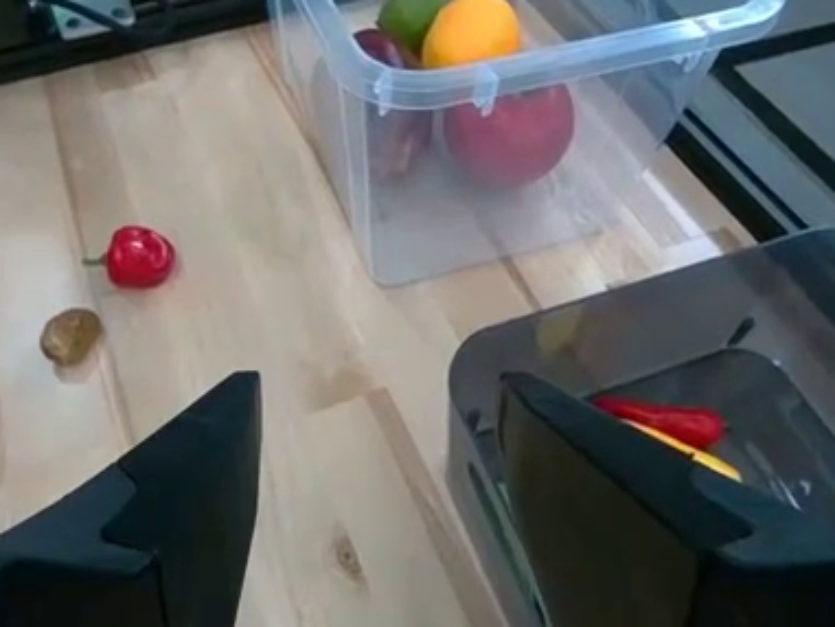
I need to center on the orange fruit at (472, 33). Shift left or right?
Answer:
right
gripper-frame offset to the red pepper at (695, 426) (cm)? Digits only. Use signs: + is left and down and forward.
Answer:
-15.0, +11.0, +17.5
tool tip to the small red fruit at (505, 143), distance please
Answer in cm. Digits only.
Answer:
21.6
Work out how far the orange fruit at (472, 33) is from the camera's viewpoint. Answer in cm. Digits only.
Answer:
41.5
Hand frame: the orange fruit at (472, 33)'s up/down offset from the tool axis (cm)? Digits only. Use signs: + is down.
Answer:
-4.9
